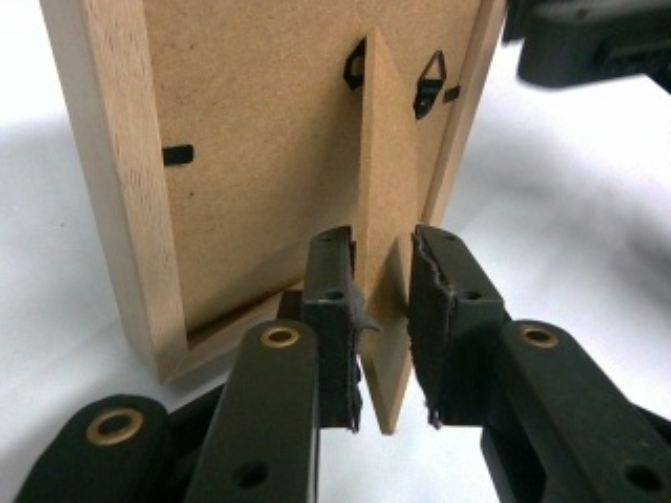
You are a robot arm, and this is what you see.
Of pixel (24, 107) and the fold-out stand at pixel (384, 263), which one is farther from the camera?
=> Pixel (24, 107)
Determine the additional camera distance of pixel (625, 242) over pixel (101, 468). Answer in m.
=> About 0.212 m
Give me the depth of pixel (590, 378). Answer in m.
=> About 0.060 m
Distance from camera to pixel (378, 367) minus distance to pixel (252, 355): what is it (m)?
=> About 0.021 m
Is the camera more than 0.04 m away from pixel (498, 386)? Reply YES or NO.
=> YES
